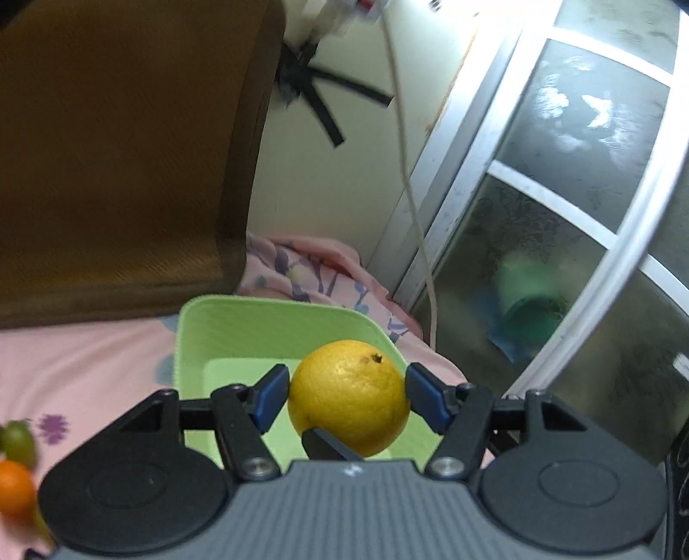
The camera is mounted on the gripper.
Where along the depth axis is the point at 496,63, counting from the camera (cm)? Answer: It's about 36.5 centimeters away.
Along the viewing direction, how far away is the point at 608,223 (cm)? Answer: Estimated at 31.2 centimeters.
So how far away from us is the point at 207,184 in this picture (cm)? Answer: It's 28.8 centimeters away.
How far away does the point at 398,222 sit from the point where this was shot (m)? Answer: Around 0.511 meters.
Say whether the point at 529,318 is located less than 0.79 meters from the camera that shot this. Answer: yep
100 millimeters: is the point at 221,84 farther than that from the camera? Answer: yep
